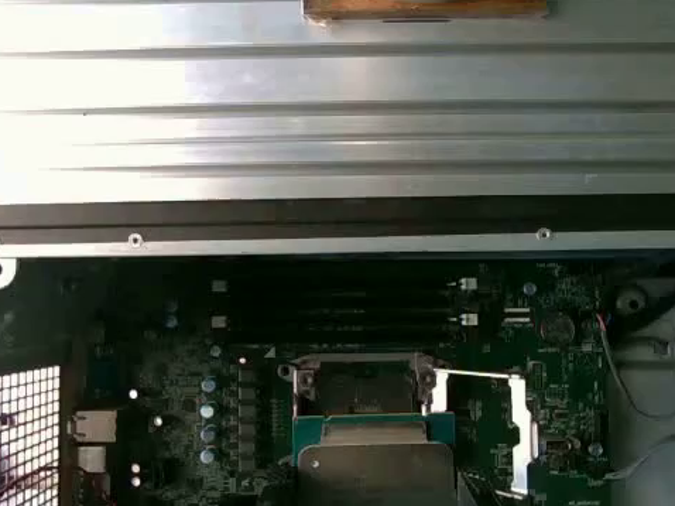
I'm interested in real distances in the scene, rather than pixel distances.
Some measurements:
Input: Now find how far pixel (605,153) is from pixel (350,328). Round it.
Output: Around 8 in.
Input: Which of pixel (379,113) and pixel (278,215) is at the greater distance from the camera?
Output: Pixel (379,113) is farther.
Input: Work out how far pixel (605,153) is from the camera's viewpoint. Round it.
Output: Estimated at 14 in.
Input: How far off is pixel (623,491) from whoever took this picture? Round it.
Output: It's about 13 in away.
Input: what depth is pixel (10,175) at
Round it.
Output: The camera is 14 in from pixel (10,175).
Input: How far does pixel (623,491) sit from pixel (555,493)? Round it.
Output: About 2 in apart.
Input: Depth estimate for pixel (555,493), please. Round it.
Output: Estimated at 13 in.
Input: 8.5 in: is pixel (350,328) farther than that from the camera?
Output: Yes
